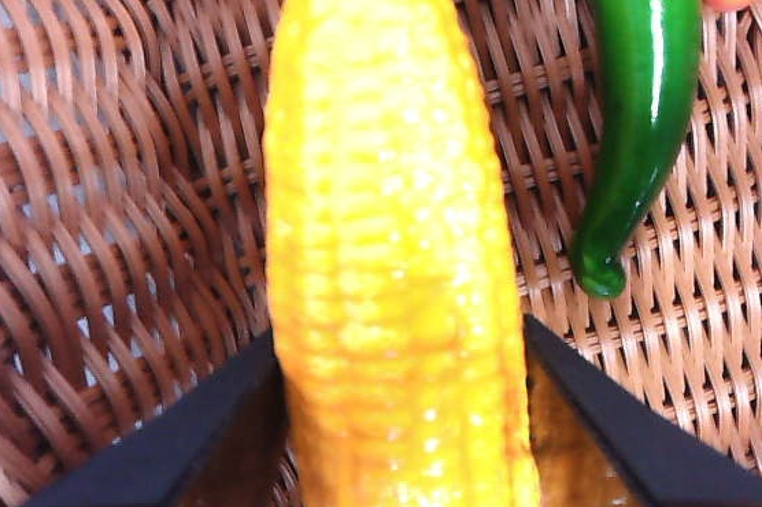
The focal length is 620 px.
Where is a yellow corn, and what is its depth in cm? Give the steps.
Pixel: (385, 241)
Endpoints: (266, 237), (504, 204)
Size in pixels = √((504 − 266)² + (237 − 204)²) = 240 px
Actual size ≈ 3.7 cm
Distance from the camera = focal length × actual size / size in pixels = 620 × 3.7 / 240 = 9.6 cm
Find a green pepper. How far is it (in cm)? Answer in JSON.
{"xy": [644, 62], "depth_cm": 12.3}
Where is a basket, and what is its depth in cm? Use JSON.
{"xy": [97, 130], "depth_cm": 12.9}
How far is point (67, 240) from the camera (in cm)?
11.9
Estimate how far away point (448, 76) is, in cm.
9.6
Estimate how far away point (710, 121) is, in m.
0.15
